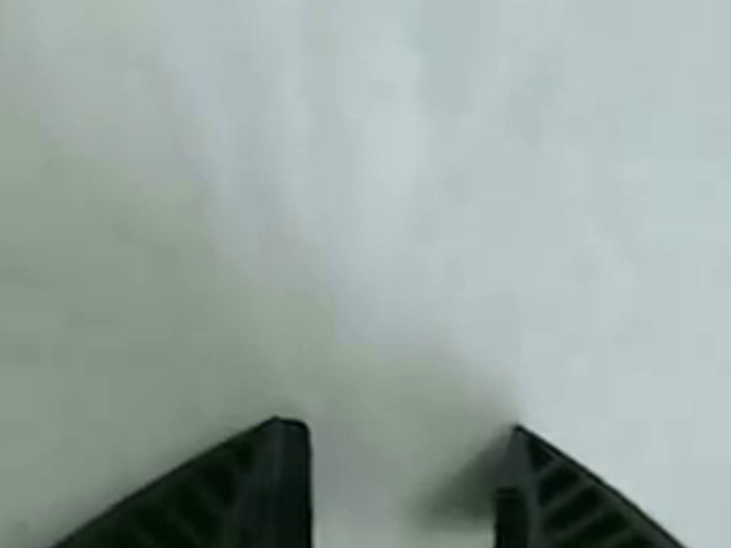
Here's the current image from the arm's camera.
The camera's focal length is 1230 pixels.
- the spot at (715,244) z-depth: 11.8 centimetres
- depth of the spot at (328,121): 11.4 centimetres
- the spot at (61,274) camera depth: 11.5 centimetres
- d(the spot at (61,274), the spot at (328,121)): 2.9 centimetres
- the spot at (317,415) observed depth: 12.0 centimetres
- the spot at (295,254) camera depth: 11.6 centimetres
- direct distance the spot at (666,429)–the spot at (715,244): 1.9 centimetres
- range to the spot at (666,429): 12.1 centimetres
